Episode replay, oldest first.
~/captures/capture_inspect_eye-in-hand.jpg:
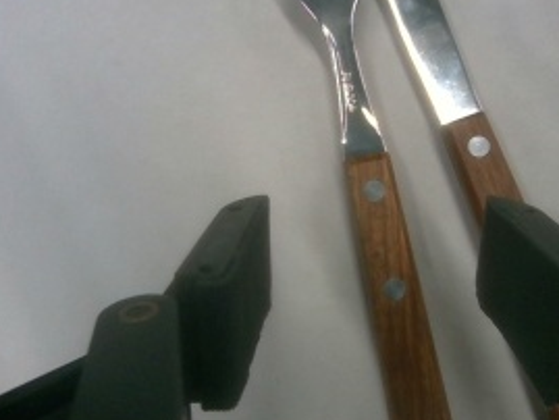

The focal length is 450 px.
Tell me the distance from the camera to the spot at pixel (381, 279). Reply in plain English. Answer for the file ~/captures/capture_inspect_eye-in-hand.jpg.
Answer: Estimated at 4.7 in.
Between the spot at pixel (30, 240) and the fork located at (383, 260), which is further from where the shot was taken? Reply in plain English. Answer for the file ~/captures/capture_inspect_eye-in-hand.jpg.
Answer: The farther one is the spot at pixel (30, 240).
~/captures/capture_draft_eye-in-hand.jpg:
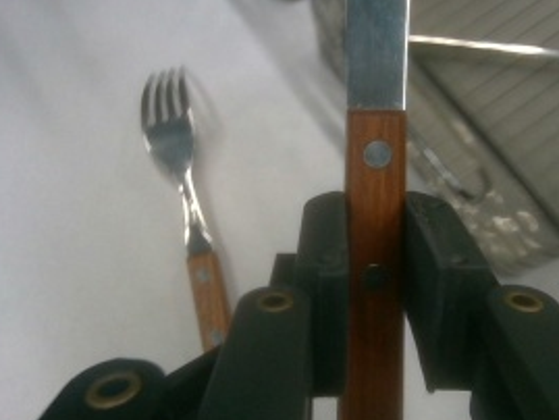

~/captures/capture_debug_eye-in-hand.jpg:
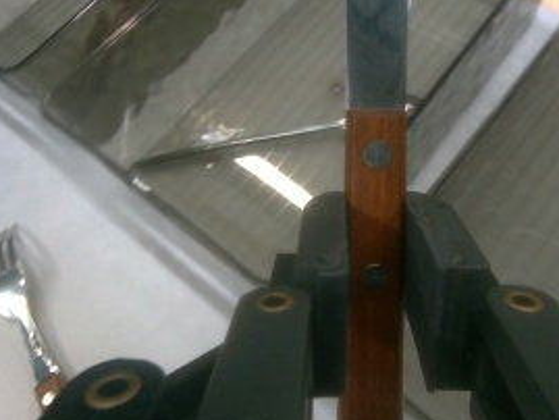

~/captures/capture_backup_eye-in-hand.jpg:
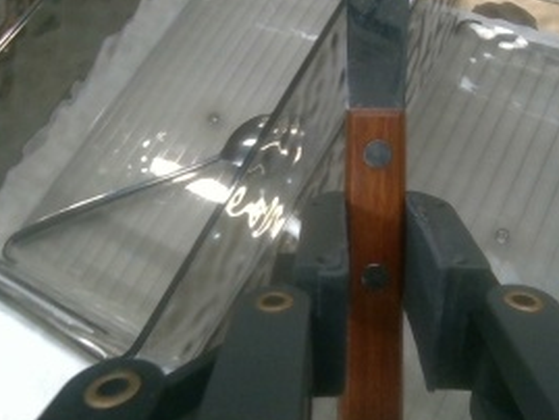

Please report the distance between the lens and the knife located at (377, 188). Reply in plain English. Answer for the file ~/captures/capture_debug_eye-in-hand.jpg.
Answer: Somewhere near 3.3 in.
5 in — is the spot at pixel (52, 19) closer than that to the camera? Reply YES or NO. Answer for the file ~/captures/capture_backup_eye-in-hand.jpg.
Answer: NO
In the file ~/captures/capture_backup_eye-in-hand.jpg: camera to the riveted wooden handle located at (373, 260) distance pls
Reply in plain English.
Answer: About 3.4 in.
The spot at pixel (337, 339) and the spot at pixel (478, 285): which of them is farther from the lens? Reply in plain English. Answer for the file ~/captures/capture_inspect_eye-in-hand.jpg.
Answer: I think the spot at pixel (337, 339).
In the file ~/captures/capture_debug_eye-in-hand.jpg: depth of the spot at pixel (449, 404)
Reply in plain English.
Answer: 8.0 in.
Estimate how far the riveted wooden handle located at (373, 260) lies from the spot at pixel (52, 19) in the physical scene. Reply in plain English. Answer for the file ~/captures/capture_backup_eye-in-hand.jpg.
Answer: Roughly 10.6 in.
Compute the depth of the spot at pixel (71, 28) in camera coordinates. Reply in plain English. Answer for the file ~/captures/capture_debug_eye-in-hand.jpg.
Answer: Roughly 9.8 in.
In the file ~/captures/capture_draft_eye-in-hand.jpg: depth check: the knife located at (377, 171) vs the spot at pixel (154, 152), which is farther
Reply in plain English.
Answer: It's the spot at pixel (154, 152).
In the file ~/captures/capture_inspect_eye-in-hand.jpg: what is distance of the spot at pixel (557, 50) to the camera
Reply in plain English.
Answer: The camera is 5.0 in from the spot at pixel (557, 50).
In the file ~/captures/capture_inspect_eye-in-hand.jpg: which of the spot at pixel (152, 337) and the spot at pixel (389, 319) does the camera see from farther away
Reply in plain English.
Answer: The spot at pixel (389, 319) is the more distant one.
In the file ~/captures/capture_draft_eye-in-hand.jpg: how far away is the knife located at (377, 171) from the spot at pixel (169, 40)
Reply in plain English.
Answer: Just about 8.1 in.
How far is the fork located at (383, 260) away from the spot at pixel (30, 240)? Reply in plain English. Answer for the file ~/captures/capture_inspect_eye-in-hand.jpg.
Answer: About 4.3 in, straight-line.
